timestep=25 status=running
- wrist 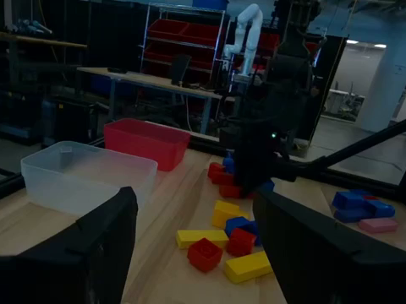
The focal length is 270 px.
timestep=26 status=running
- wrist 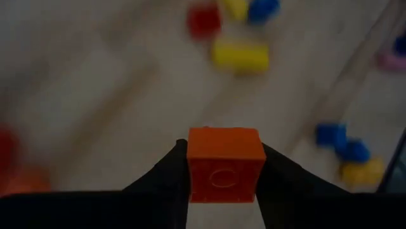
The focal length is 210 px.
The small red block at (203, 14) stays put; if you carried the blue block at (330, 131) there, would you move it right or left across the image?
Left.
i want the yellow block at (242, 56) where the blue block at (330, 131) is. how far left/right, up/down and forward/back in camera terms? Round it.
Right: 14 cm; down: 9 cm; forward: 4 cm.
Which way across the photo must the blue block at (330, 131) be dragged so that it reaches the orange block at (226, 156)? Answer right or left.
Left.
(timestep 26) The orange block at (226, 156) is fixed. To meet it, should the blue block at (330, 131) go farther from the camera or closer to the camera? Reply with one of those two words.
Closer.
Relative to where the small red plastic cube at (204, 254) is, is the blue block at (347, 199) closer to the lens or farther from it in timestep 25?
Farther.
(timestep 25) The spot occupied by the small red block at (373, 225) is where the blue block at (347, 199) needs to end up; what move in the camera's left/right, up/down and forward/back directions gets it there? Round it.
Right: 2 cm; down: 4 cm; back: 4 cm.
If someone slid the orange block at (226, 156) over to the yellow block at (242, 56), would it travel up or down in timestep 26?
Up.
